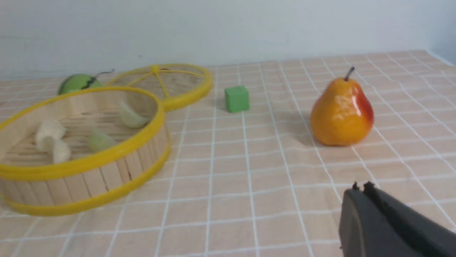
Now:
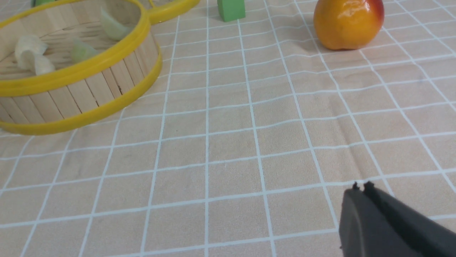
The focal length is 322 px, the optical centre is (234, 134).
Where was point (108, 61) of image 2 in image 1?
[122, 150]
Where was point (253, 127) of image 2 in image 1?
[252, 217]
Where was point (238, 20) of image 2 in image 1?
[242, 112]
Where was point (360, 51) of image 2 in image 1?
[353, 148]
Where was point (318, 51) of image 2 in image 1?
[314, 146]
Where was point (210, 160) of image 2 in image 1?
[209, 249]
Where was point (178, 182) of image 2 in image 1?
out of view
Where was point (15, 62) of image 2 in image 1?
[34, 143]
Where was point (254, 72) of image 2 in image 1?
[255, 163]
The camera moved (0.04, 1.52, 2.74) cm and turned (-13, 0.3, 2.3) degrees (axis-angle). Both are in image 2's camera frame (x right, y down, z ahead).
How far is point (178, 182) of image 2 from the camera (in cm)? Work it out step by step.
In image 1: out of view, so can't triangulate
Depth: about 28.5 cm
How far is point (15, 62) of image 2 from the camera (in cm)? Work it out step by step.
In image 1: (34, 143)
Lens distortion: small
With the camera's turn undone = (34, 143) rotated by (13, -0.3, -2.3) degrees = (27, 77)
Parallax in y = 77 - 62 = 15 px
Pixels from centre = 77 - 134 = -57 px
Depth = (focal length * move down - pixels from centre * move ahead) / parallax = (322 * 1.52 - (-57) * 2.74) / 15 = (489.44 - (-156.18)) / 15 = 645.62 / 15 = 43.0 cm
